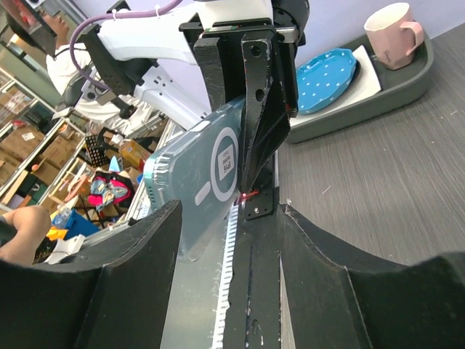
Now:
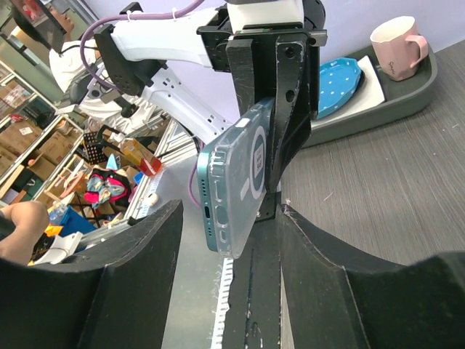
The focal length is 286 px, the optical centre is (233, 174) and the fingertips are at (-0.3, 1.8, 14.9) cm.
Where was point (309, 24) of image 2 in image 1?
[287, 17]
